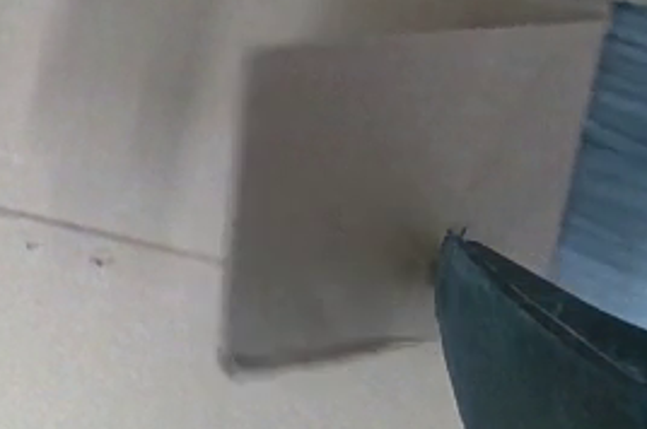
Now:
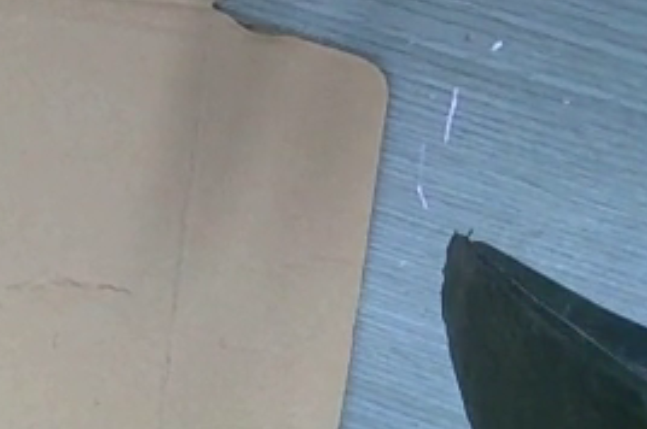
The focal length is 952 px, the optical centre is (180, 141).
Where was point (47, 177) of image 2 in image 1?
out of view
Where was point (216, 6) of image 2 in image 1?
hidden
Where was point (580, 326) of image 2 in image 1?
on the gripper
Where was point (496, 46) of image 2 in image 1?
out of view
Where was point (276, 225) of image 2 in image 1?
out of view
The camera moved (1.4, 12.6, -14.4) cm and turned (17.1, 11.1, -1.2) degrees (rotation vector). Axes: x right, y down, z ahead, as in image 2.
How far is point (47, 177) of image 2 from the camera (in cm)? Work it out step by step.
In image 1: out of view, so can't triangulate
Depth by eye: about 31.8 cm
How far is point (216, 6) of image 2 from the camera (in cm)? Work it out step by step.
In image 1: hidden, so can't triangulate
Depth by eye: about 30.1 cm
